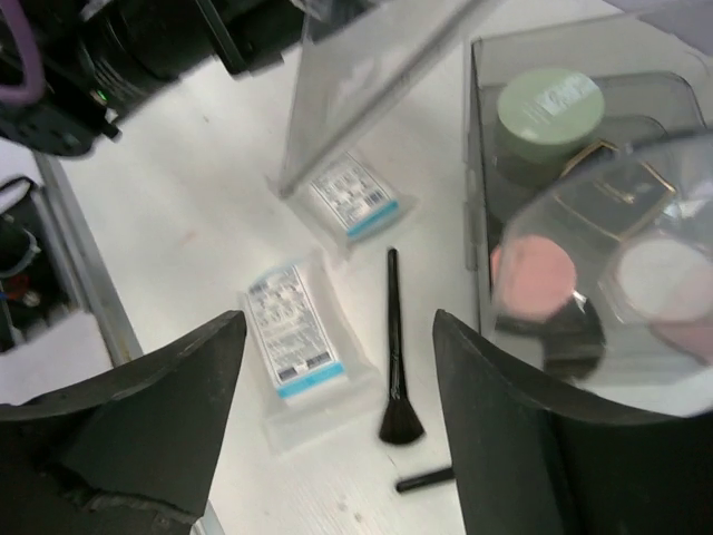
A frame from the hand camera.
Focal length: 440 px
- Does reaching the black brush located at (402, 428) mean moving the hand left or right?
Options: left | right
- right
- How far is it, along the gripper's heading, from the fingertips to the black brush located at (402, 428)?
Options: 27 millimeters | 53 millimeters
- 53 millimeters
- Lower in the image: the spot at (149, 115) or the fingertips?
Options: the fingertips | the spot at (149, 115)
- the fingertips
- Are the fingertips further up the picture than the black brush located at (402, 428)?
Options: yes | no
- yes
